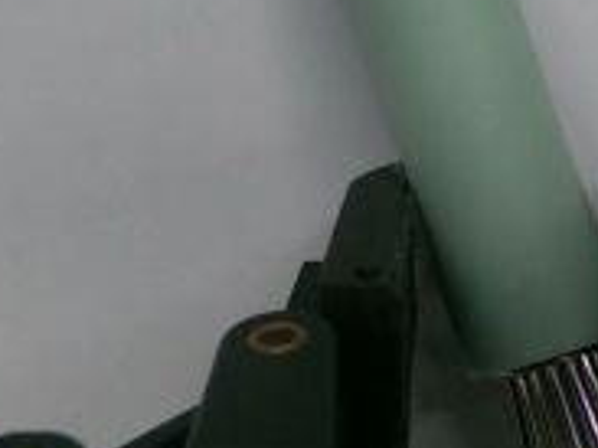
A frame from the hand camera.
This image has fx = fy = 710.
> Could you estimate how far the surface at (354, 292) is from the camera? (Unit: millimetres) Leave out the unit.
70
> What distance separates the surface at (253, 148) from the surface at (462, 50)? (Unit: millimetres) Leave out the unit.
42
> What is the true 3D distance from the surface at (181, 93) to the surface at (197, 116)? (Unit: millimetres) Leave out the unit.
4
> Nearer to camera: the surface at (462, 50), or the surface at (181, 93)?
surface at (462, 50)
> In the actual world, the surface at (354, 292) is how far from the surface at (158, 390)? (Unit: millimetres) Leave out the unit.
51
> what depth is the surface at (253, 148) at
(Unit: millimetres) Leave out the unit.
111
